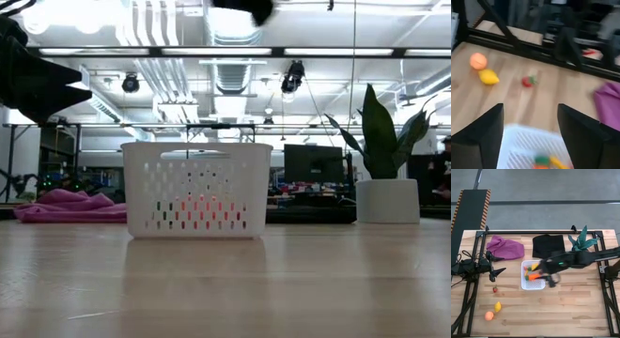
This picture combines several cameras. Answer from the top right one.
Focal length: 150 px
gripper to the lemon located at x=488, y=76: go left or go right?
left
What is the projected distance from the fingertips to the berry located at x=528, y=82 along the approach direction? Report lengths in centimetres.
about 33.4 centimetres
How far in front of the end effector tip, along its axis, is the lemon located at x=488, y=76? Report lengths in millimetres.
about 317 millimetres
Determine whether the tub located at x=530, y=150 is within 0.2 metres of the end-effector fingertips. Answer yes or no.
no
